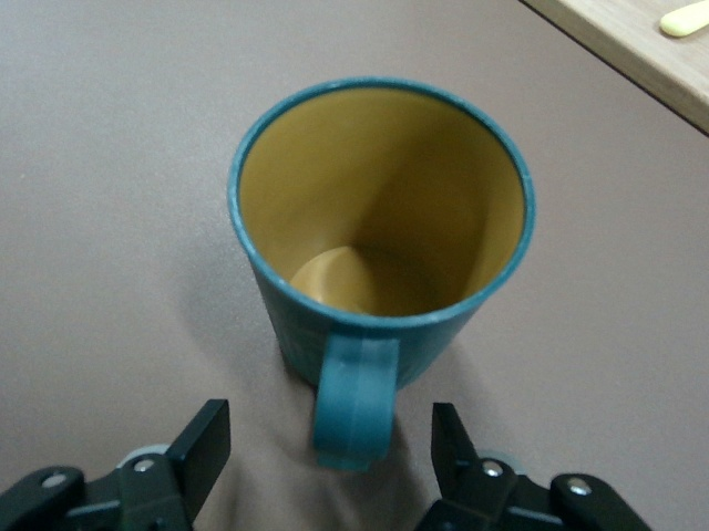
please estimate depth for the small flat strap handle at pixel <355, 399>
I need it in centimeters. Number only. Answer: 9.7
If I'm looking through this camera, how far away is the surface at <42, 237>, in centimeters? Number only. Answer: 20.7
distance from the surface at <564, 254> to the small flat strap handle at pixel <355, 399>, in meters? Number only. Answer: 0.171
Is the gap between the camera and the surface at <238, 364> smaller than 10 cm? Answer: nope
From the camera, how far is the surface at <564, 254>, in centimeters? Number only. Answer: 22.4
